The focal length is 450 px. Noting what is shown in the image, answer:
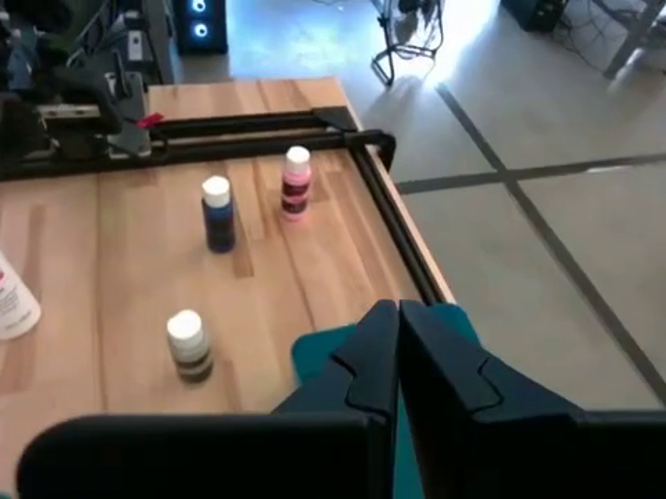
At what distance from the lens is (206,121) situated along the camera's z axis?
664 mm

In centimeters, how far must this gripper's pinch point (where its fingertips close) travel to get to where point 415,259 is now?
47.1

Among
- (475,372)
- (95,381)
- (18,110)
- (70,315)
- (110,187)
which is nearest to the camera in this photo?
(475,372)

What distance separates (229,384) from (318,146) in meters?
0.375

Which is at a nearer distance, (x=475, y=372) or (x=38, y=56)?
(x=475, y=372)

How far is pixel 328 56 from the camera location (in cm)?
245.2

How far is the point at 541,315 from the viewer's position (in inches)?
62.55

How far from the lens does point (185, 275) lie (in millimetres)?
526

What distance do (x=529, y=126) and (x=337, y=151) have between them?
6.506ft

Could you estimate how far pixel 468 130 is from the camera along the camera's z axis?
2215 mm

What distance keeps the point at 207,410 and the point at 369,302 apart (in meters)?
0.209

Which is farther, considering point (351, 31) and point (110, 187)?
point (351, 31)

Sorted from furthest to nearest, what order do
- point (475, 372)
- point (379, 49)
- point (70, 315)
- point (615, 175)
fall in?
point (379, 49) > point (615, 175) > point (70, 315) > point (475, 372)

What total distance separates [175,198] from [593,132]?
8.080ft

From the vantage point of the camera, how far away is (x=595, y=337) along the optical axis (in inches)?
61.41

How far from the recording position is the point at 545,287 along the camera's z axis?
1673mm

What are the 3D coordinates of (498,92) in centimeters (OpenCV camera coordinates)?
(93.0, -88.3, 247.4)

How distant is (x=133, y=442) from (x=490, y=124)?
2.474 meters

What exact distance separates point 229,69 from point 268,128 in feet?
5.760

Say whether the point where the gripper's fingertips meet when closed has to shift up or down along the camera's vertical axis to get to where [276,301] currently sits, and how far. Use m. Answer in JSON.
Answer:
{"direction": "down", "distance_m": 0.041}

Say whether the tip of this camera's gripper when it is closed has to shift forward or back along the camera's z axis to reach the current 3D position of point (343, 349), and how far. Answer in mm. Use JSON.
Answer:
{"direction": "back", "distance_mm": 30}

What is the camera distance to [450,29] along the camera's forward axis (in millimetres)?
2838

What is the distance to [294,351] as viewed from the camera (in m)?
0.420

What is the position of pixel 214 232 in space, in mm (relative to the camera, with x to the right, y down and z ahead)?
(-133, -20, 521)

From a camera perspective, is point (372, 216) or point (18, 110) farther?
point (372, 216)

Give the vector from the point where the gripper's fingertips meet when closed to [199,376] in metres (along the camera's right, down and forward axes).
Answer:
(-0.143, 0.101, 0.326)

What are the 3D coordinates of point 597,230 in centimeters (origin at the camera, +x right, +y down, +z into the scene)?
(115.6, -8.2, 190.1)
